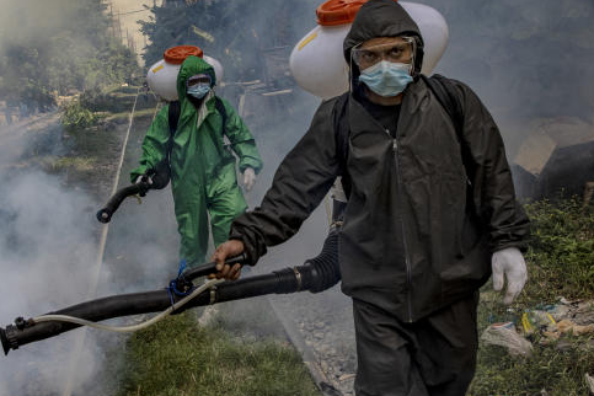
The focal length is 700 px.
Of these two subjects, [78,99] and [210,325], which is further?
[78,99]

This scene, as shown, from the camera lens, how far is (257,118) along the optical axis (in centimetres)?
1439

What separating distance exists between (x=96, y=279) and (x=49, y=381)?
2151mm

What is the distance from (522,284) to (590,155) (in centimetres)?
445

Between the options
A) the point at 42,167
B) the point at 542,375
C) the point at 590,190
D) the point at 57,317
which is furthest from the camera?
the point at 42,167

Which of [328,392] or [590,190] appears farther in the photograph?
[590,190]

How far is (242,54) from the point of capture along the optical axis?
1960cm

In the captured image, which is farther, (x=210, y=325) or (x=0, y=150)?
(x=0, y=150)

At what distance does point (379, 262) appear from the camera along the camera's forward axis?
9.73 feet

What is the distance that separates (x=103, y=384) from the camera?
461 centimetres

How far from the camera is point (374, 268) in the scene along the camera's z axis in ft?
9.79

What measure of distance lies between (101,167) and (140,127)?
828 cm

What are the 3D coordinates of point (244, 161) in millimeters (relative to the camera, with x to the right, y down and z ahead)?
(-440, -296, 5662)

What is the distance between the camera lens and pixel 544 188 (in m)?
7.14

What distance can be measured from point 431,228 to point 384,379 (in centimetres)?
68

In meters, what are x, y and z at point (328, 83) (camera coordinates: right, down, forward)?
(0.19, -0.73, 4.50)

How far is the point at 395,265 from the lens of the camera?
2.94 meters

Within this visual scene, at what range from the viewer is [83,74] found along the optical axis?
104 ft

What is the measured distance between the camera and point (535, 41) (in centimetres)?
730

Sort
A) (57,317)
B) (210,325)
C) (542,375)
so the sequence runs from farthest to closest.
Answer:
1. (210,325)
2. (542,375)
3. (57,317)

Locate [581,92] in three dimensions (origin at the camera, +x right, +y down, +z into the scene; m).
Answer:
(2.91, -1.10, 7.84)

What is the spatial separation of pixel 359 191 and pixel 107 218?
8.26ft

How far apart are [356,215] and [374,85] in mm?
544
